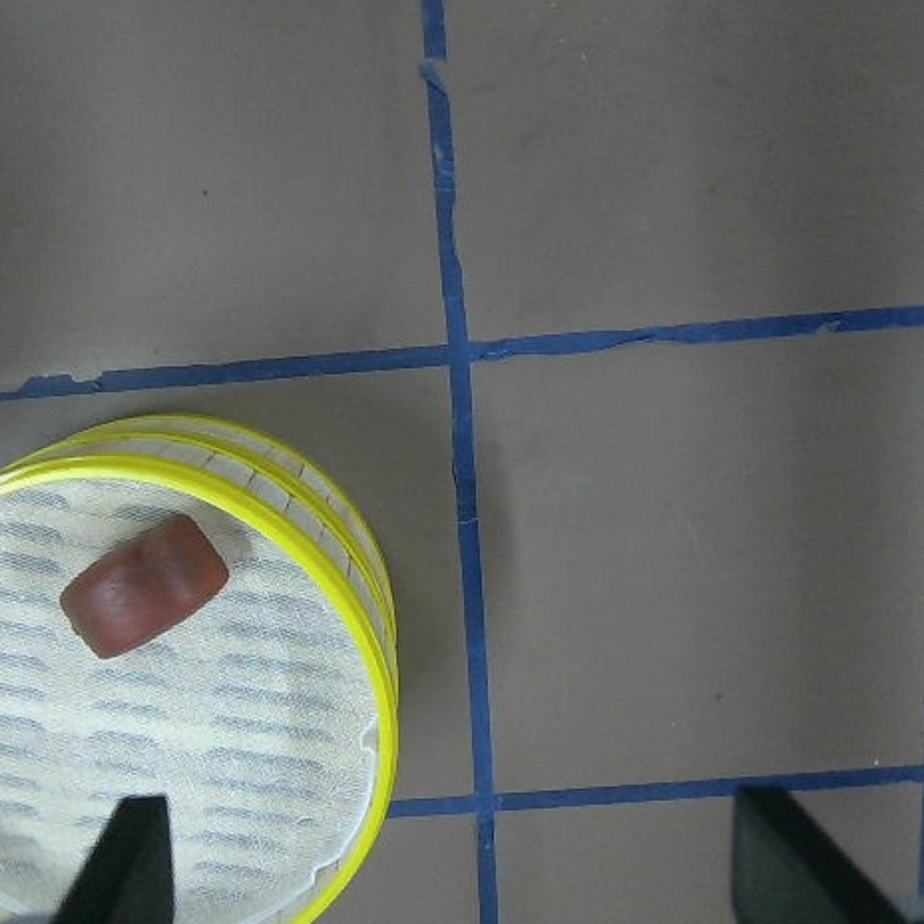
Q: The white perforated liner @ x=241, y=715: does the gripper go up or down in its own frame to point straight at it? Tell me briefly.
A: You'd move down.
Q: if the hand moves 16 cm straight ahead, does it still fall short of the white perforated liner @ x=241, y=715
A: Yes.
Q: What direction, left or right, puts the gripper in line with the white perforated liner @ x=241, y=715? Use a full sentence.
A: Relative to the gripper, the white perforated liner @ x=241, y=715 is on the left.
